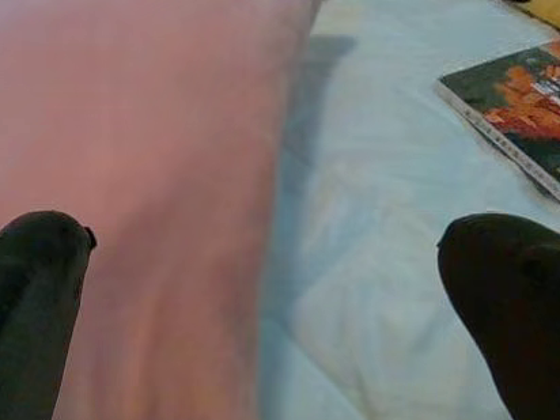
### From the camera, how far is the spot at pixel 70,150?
Around 168 mm.

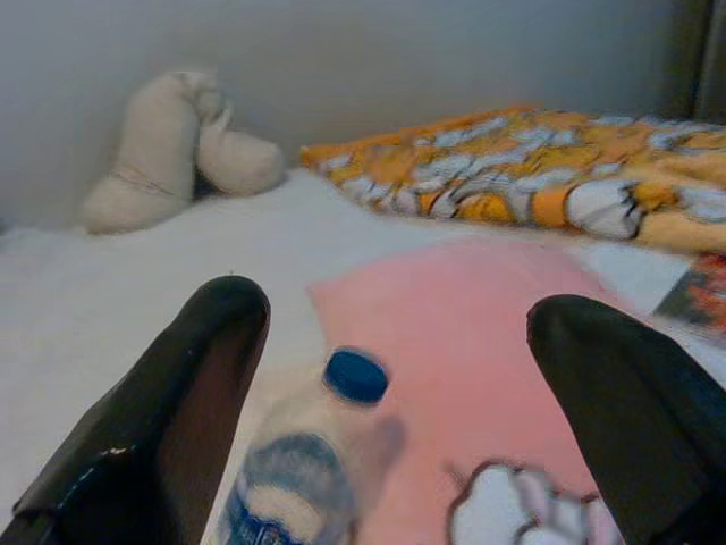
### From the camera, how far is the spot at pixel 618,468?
Around 76 mm.

